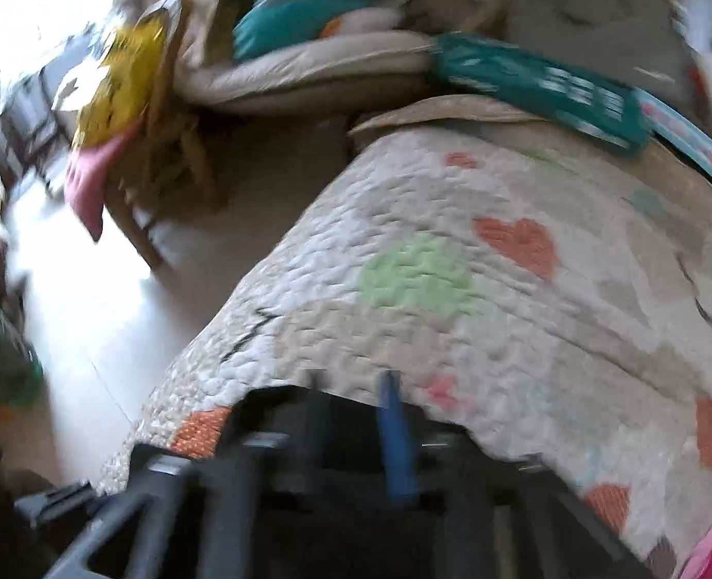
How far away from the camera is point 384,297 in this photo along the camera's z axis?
239mm

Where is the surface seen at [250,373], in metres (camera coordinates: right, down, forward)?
(-0.077, 0.061, 0.214)

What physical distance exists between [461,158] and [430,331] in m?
0.219

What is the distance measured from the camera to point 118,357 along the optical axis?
1.861 feet

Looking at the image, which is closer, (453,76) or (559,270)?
(559,270)

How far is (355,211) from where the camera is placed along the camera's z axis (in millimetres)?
294

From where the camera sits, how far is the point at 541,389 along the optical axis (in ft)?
0.646

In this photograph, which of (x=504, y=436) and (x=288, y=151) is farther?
(x=288, y=151)

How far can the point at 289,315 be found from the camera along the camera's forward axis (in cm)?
23.9

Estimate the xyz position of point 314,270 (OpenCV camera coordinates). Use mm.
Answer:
(-34, -16, 261)

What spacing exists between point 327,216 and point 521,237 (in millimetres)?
186

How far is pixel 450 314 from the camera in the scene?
0.752 feet

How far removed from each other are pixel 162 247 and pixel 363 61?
2.252 ft

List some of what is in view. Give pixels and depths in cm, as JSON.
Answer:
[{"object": "cushioned wooden chair", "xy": [159, 148], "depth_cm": 56.0}]

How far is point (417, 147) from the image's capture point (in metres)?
0.344

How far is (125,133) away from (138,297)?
1.319 ft

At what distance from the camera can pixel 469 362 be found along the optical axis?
0.691 ft

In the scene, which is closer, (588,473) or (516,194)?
(588,473)
